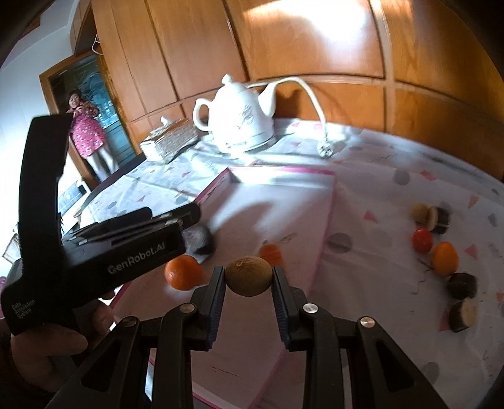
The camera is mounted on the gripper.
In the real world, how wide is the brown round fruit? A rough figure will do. ~3 cm
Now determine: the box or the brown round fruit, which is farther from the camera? the box
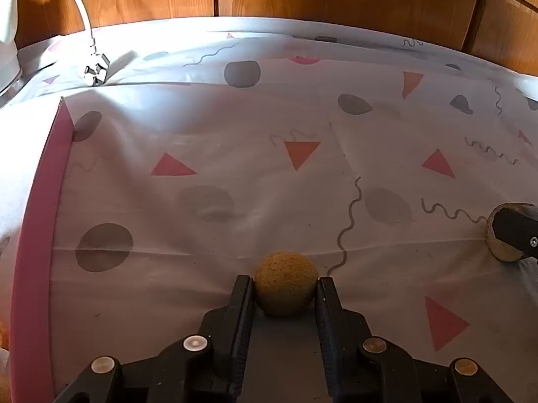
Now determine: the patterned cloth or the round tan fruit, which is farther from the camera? the patterned cloth
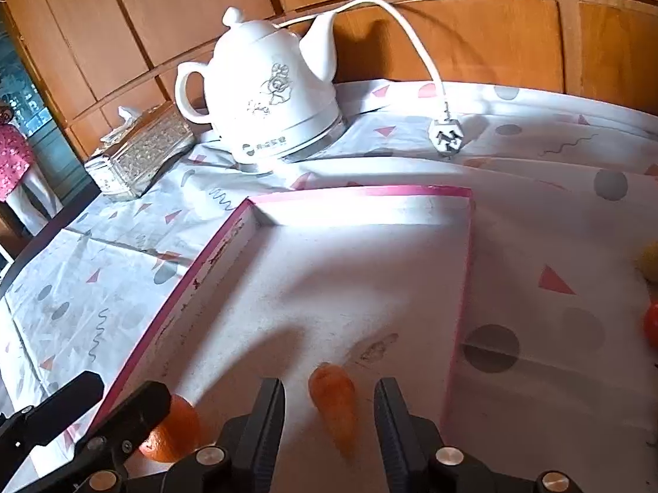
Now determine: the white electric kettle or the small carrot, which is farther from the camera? the white electric kettle
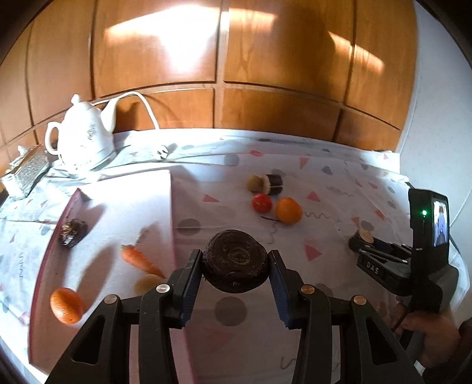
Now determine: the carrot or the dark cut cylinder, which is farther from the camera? the dark cut cylinder
